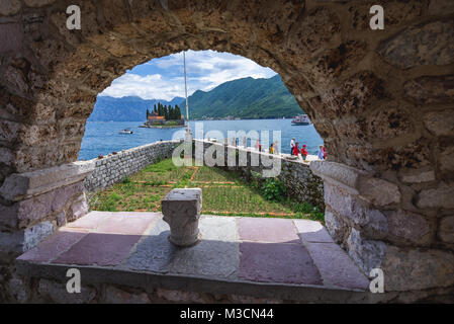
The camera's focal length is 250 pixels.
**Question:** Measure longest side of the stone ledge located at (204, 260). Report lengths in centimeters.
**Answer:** about 215.0 cm

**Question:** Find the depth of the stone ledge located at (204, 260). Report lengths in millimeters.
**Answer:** about 1559 mm

